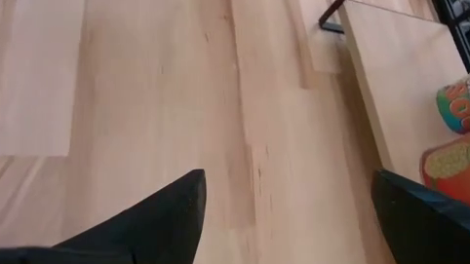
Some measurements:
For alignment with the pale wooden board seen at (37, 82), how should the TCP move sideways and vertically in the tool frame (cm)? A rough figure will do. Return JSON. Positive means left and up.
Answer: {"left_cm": 18, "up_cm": 1}
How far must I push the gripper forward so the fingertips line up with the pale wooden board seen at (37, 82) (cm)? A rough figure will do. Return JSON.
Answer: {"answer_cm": 13}
